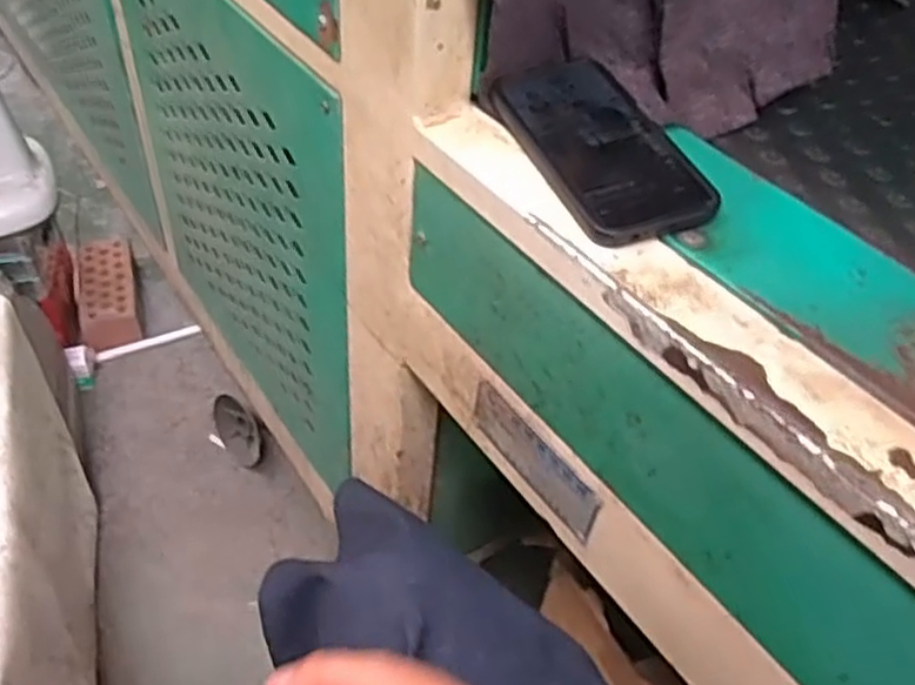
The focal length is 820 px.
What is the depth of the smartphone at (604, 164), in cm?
52.1
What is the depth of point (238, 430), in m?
1.43
